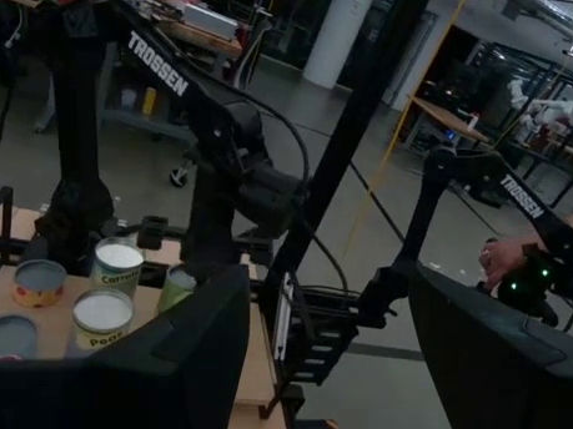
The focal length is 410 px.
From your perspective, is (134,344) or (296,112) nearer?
(134,344)

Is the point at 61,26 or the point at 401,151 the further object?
the point at 401,151

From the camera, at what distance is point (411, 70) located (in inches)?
203.82

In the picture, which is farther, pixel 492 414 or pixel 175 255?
pixel 175 255

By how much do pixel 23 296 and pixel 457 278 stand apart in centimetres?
330.6

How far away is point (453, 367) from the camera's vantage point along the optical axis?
8.2cm

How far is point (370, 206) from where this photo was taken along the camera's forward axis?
12.541ft

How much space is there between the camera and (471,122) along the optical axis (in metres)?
4.45

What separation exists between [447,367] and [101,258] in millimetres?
545

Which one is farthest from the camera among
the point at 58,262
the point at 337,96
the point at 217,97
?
the point at 337,96

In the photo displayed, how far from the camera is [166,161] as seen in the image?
302.5 cm

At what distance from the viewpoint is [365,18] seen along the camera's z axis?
17.595 ft

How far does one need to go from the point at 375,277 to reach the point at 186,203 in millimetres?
2000

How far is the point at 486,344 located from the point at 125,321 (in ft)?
1.57

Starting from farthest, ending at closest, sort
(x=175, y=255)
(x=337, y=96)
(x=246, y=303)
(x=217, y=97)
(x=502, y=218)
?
(x=337, y=96) → (x=502, y=218) → (x=175, y=255) → (x=217, y=97) → (x=246, y=303)

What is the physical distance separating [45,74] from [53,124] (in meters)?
0.92

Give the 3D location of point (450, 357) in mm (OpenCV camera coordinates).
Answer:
(34, 30, 83)

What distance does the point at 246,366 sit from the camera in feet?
2.01

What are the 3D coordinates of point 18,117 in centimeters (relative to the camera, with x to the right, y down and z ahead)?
(-181.1, -65.2, 277.5)

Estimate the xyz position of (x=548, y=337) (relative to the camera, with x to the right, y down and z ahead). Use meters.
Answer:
(0.044, 0.020, 0.065)

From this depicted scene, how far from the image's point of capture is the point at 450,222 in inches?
171.84

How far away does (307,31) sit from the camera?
211.38 inches

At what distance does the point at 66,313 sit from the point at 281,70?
560.9cm
